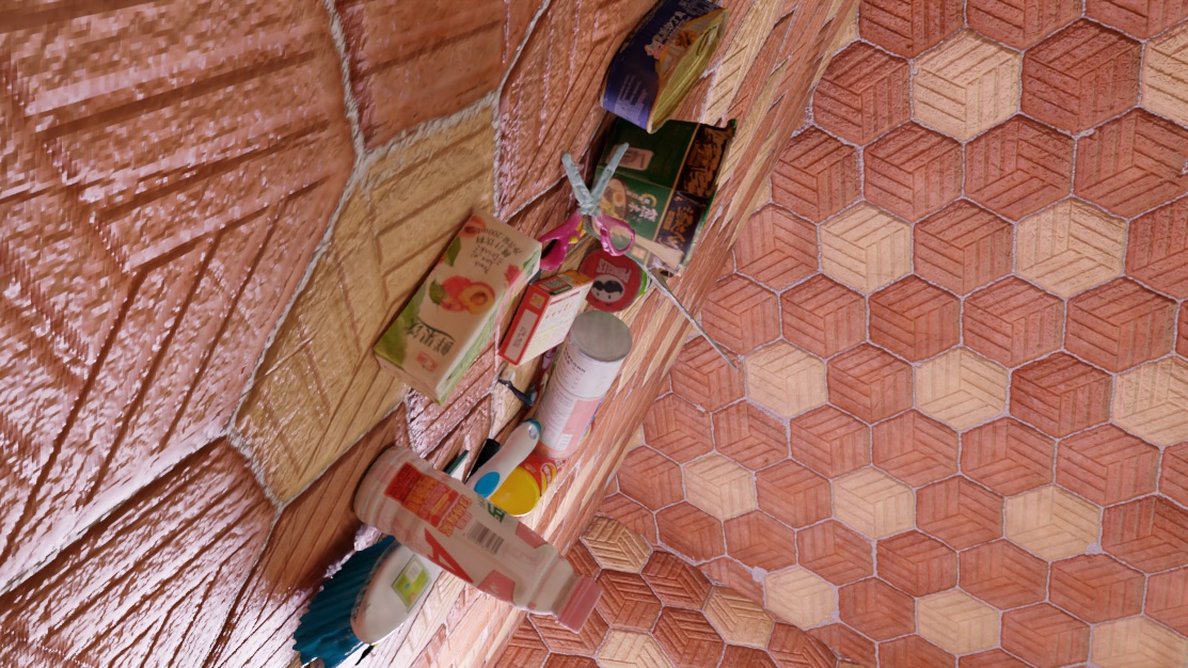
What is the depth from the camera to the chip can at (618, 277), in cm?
115.0
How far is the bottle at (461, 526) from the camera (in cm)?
74.8
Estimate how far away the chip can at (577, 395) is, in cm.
114.5
